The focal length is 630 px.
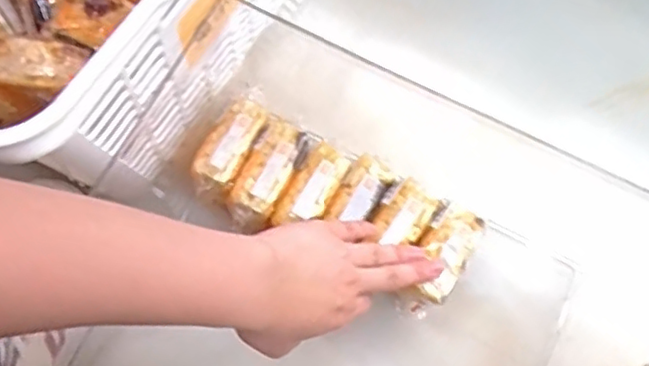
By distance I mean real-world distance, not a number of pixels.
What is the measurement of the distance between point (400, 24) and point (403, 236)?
257mm

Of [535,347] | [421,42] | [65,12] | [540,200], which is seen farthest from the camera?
[421,42]

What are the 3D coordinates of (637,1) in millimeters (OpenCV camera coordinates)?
(314, -182, 630)

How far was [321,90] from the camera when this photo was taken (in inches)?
20.30

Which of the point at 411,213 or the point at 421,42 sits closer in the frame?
the point at 411,213

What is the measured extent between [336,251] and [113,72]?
17.5 centimetres

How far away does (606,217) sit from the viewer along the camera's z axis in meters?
0.53

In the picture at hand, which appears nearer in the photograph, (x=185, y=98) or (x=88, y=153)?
(x=88, y=153)

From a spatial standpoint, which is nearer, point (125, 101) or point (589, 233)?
point (125, 101)

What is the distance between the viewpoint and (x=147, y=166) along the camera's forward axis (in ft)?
1.55

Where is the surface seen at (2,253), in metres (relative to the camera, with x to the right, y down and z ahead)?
(-0.113, 0.025, 0.220)

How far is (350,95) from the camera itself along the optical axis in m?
0.53

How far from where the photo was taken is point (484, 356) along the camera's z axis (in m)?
0.49

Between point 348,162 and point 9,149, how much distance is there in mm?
257

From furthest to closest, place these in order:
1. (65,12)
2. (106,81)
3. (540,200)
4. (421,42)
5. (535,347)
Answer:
1. (421,42)
2. (540,200)
3. (535,347)
4. (65,12)
5. (106,81)

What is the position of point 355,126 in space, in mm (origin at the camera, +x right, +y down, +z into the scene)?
(27, -48, 530)

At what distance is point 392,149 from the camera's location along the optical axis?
1.774ft

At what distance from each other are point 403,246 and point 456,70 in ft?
0.88

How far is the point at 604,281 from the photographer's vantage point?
1.667 ft

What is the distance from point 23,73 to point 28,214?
8.53 inches

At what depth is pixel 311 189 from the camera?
0.47m

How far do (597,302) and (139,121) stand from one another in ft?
1.23

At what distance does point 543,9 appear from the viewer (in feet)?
2.06
